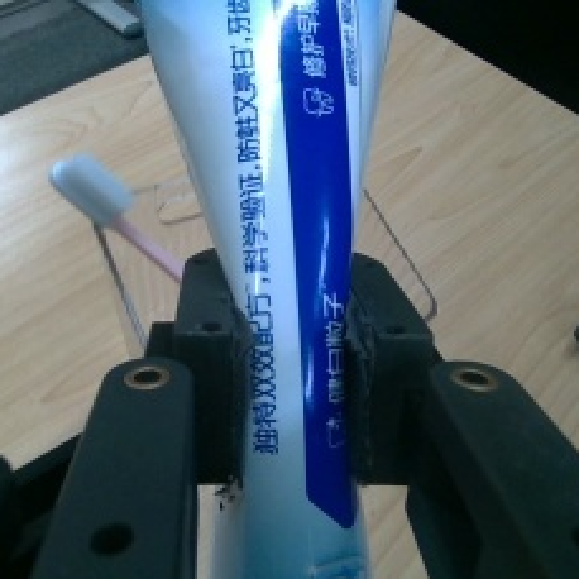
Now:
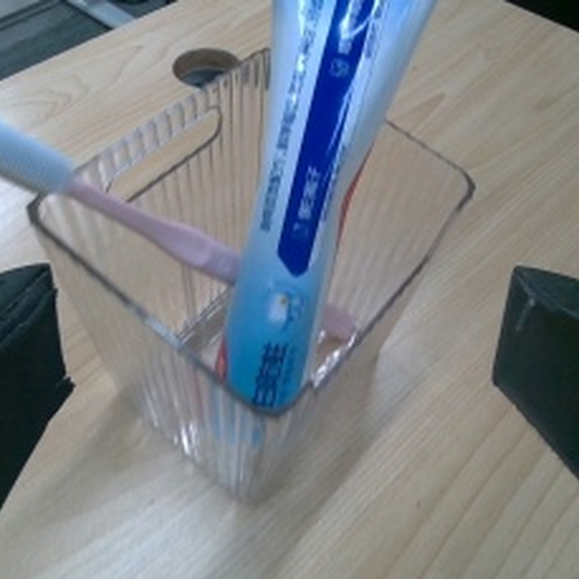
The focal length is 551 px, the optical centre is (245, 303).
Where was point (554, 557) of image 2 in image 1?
hidden
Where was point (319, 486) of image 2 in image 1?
hidden
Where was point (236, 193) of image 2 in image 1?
hidden
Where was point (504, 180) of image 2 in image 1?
[467, 232]
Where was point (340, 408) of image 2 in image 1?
hidden
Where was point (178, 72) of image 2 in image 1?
hidden
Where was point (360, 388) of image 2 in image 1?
hidden
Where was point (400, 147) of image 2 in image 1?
[375, 227]
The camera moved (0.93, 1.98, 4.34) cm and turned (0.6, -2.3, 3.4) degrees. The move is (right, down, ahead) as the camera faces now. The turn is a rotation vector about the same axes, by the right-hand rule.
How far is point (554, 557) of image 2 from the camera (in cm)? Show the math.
In image 1: hidden, so can't triangulate
Depth ~ 21.2 cm
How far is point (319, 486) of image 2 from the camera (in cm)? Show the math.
In image 1: hidden, so can't triangulate
Depth ~ 22.5 cm
